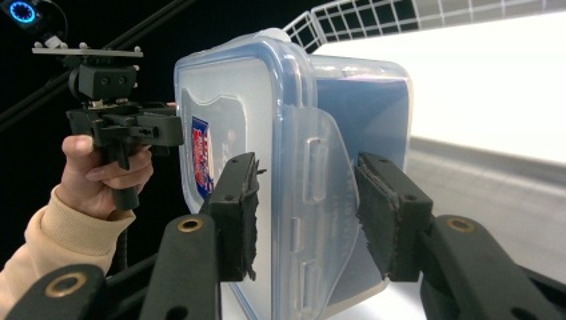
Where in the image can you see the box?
(227, 86)

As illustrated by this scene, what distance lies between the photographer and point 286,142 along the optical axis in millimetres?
92

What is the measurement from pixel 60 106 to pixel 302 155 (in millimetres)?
1156

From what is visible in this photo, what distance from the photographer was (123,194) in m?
0.313

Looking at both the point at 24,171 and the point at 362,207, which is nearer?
the point at 362,207

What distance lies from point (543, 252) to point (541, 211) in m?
0.048

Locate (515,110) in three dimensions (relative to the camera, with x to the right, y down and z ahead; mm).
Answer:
(320, -68, 395)

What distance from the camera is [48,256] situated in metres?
0.334

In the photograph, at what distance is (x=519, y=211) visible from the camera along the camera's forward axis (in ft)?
1.012

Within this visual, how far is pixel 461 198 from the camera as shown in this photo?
1.160ft

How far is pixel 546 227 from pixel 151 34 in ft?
3.762

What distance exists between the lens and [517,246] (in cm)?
28.6

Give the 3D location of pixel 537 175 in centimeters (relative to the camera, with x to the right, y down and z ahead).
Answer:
(29.0, 1.8, 32.8)

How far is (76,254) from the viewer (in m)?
0.345

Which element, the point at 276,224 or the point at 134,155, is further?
the point at 134,155

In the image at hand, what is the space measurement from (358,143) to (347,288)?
0.073 meters

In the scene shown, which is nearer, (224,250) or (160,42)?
(224,250)

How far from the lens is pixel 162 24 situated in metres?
1.018
